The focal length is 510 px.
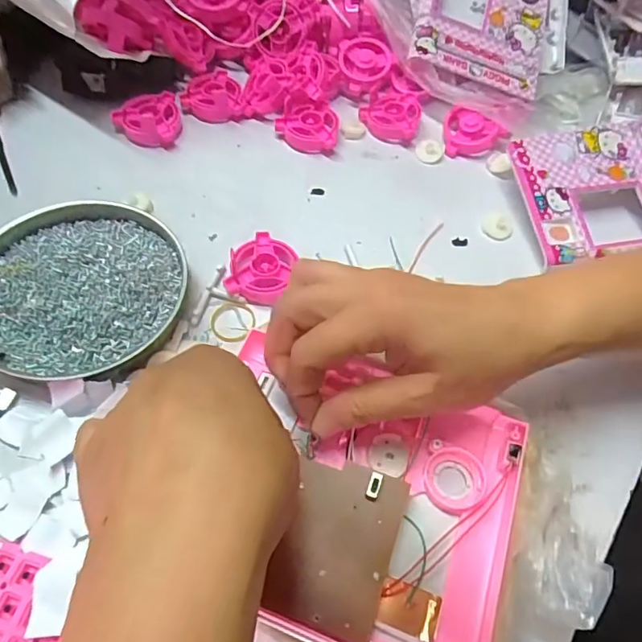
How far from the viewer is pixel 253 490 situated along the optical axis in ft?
0.522

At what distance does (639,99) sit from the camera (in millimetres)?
462

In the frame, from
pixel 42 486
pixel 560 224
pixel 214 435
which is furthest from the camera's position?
pixel 560 224

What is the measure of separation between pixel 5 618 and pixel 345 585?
0.163 meters

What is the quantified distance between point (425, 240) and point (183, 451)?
28.6 cm

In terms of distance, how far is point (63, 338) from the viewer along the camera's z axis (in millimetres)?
326

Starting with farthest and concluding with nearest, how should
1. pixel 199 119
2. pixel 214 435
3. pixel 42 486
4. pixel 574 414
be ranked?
pixel 199 119, pixel 574 414, pixel 42 486, pixel 214 435

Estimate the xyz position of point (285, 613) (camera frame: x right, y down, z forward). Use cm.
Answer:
(-1.6, 12.8, 22.5)

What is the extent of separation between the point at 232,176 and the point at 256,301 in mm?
126

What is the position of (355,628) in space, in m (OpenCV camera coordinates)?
(0.015, 0.134, 0.223)

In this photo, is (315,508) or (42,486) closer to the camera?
(315,508)

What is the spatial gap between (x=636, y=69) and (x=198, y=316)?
0.434 meters

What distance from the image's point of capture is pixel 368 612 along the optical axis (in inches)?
8.95

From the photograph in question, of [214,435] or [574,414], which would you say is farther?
[574,414]

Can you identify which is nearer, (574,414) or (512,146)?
(574,414)

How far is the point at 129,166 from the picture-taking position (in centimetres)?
41.6

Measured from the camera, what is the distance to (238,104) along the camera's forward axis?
45.3cm

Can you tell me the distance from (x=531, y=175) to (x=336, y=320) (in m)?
0.250

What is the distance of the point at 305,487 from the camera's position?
0.256 meters

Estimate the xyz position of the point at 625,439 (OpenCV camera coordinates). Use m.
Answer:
(0.189, 0.074, 0.320)

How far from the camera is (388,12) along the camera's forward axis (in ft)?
1.529

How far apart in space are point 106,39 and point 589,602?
0.499 metres

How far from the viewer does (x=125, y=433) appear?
0.178 meters
